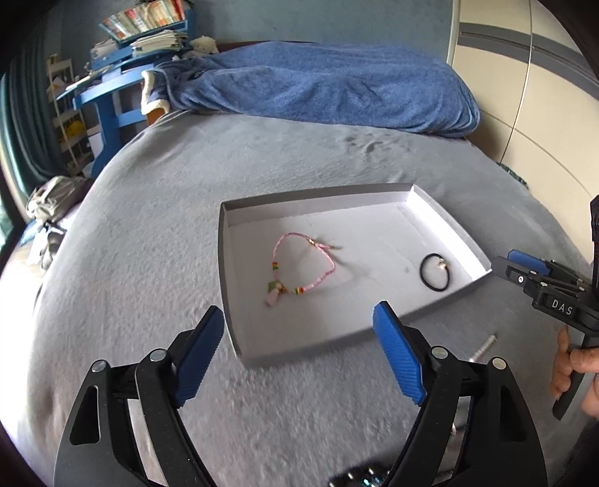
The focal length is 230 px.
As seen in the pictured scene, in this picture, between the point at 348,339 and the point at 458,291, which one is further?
the point at 458,291

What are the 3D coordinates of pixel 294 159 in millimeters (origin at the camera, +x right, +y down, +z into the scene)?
(-12, -174, 432)

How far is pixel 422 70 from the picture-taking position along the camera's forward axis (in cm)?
65.1

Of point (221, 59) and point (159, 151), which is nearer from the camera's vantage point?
point (159, 151)

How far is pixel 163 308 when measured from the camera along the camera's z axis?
195 millimetres

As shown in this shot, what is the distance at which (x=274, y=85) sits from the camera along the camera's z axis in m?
0.685

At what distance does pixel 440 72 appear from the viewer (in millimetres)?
628

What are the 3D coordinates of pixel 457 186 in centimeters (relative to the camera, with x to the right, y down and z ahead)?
(36.7, -14.1, 43.3)

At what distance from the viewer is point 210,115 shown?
68.7 cm

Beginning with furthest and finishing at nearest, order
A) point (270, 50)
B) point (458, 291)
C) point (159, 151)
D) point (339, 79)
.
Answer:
point (270, 50), point (339, 79), point (159, 151), point (458, 291)

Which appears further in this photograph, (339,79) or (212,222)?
(339,79)

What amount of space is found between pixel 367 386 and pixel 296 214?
0.728 feet

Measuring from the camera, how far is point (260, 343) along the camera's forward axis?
0.181m

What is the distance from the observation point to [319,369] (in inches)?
6.69

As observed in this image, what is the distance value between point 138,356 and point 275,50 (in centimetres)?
114.4

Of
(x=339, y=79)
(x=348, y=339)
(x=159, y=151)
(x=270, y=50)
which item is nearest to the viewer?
(x=348, y=339)

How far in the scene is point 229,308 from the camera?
0.547ft

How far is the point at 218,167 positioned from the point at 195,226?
17.3cm

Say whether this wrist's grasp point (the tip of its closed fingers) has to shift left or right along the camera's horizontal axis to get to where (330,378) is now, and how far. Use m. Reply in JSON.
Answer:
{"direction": "right", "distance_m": 0.025}

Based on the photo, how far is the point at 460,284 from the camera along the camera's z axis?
23.2 cm

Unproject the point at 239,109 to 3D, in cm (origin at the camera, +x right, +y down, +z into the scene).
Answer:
(-21.7, -49.0, 69.8)

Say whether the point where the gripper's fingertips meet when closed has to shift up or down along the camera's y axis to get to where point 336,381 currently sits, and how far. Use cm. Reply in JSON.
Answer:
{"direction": "down", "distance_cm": 7.3}

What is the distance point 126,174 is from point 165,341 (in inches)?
14.71

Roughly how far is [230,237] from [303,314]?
0.130 meters

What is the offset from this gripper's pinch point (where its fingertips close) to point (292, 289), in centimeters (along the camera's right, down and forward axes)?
(-0.7, 0.6, 9.4)

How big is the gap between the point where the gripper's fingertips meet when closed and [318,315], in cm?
8.1

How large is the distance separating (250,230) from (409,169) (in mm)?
383
